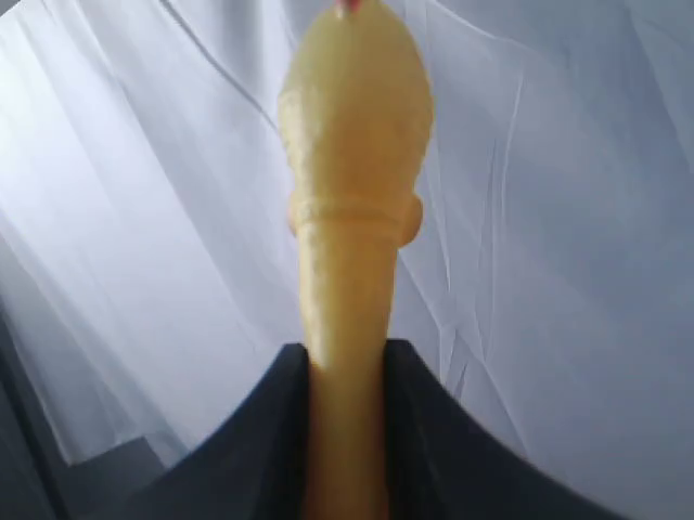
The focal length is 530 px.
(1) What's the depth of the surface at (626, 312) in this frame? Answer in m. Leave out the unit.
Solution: 0.520
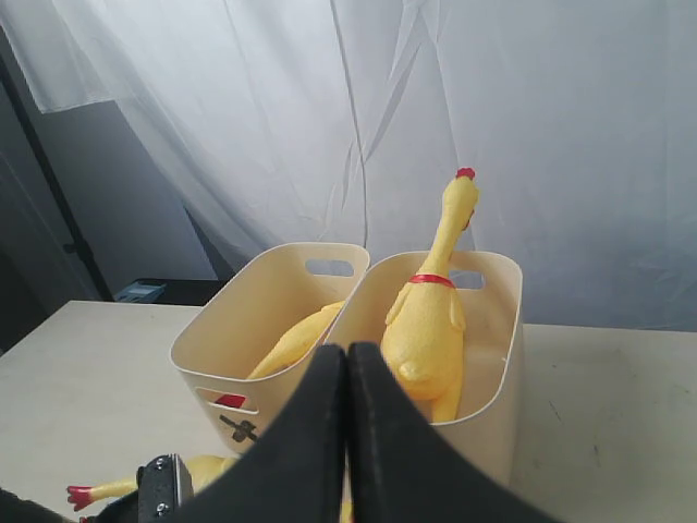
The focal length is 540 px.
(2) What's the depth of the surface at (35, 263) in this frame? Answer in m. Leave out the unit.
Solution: 1.761
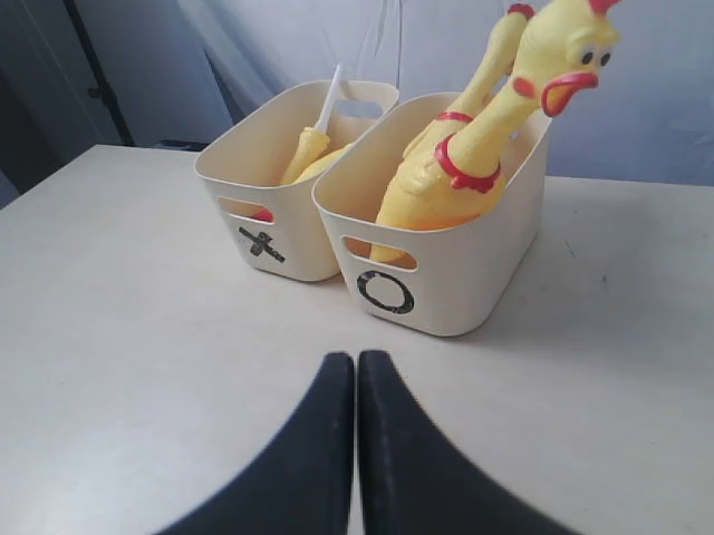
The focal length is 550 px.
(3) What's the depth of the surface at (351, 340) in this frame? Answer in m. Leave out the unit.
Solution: 0.559
